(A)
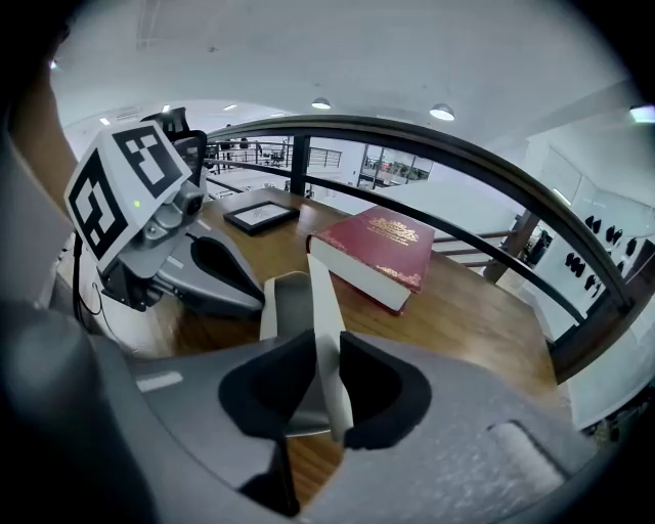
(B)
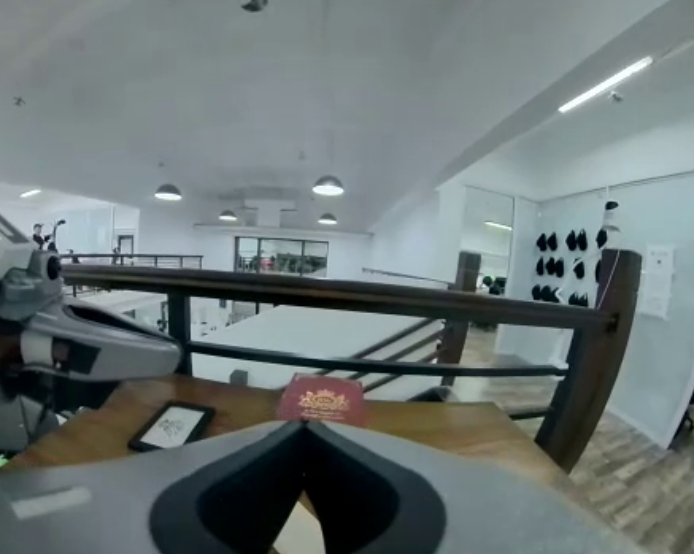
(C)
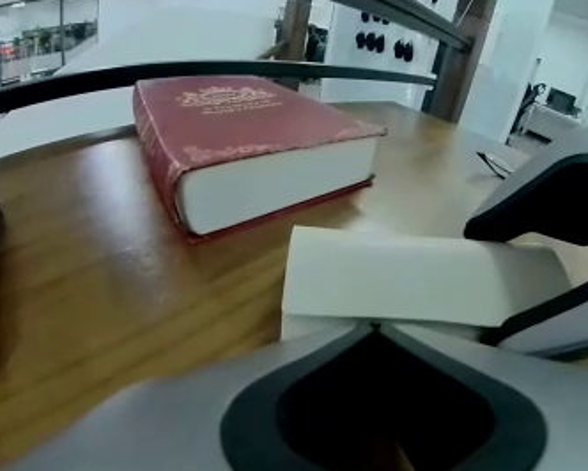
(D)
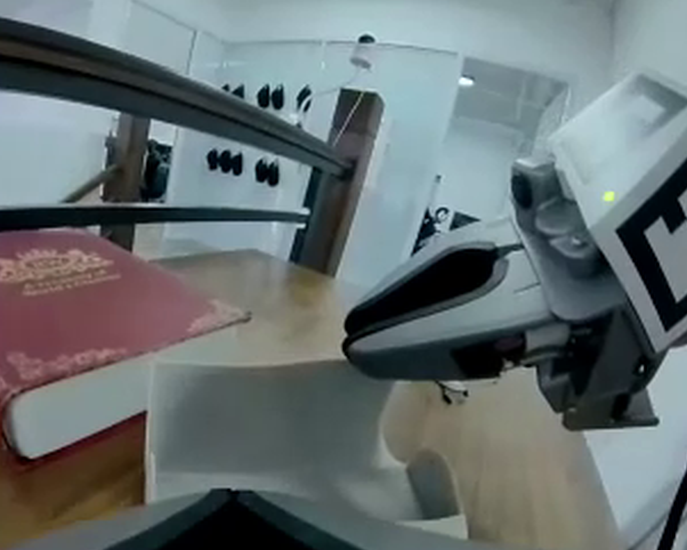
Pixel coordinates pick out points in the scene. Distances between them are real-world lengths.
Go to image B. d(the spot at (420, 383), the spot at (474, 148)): 216.0 centimeters.
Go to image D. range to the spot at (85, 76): 32.6 centimeters.
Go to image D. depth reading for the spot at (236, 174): 358.7 centimeters.
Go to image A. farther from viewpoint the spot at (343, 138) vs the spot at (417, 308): The spot at (343, 138).
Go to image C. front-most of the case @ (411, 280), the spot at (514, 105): The case @ (411, 280).
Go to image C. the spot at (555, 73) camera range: 232.6 centimeters.
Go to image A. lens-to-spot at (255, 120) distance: 55.6 centimeters.
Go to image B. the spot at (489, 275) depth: 375.8 centimeters.
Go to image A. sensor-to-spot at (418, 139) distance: 30.5 centimeters.
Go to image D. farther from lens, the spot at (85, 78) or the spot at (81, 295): The spot at (85, 78).
